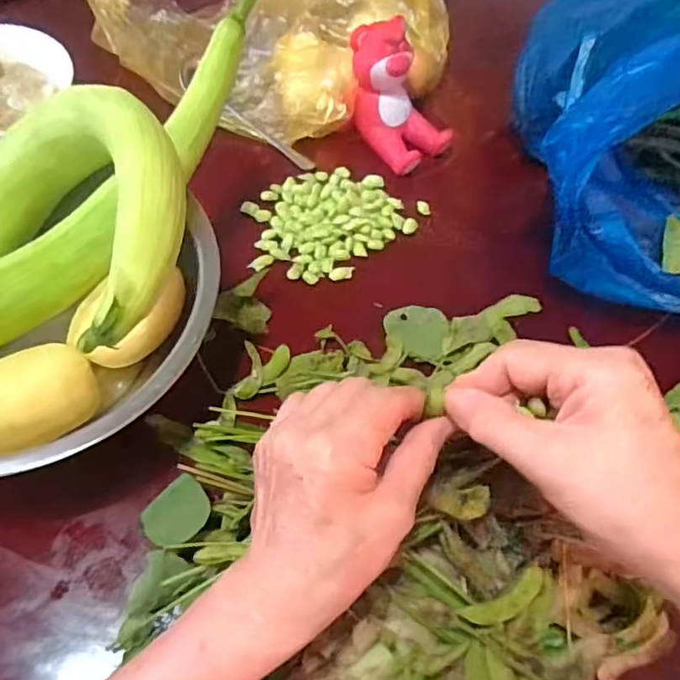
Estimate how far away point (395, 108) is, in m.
0.497
